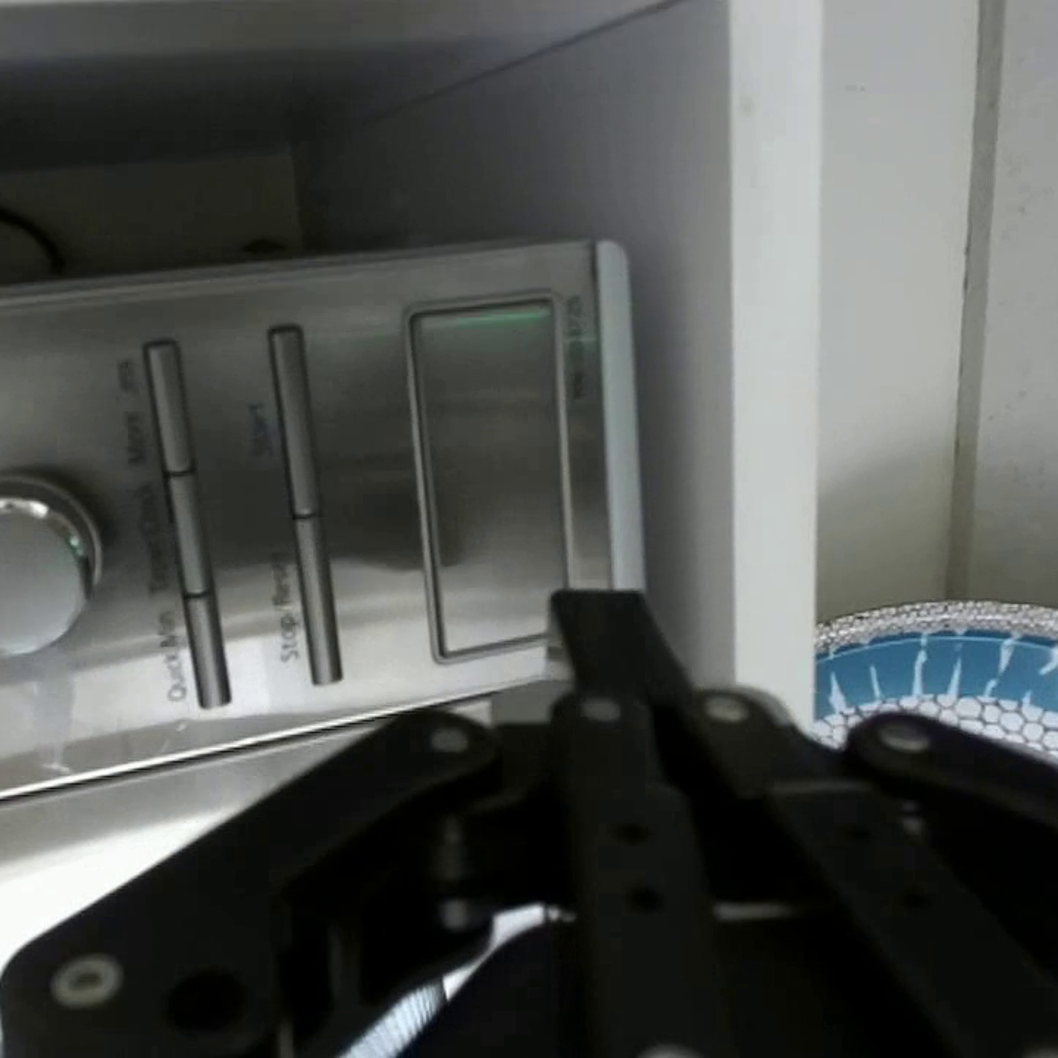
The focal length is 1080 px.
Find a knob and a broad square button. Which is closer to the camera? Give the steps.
Knob: pixel (9, 573), depth ≈ 17.0 cm
Broad square button: pixel (491, 476), depth ≈ 20.7 cm
Comparison: 17.0 < 20.7
Closer: knob
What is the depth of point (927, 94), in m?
0.625
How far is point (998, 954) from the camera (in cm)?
7.8
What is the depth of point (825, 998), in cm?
8.5
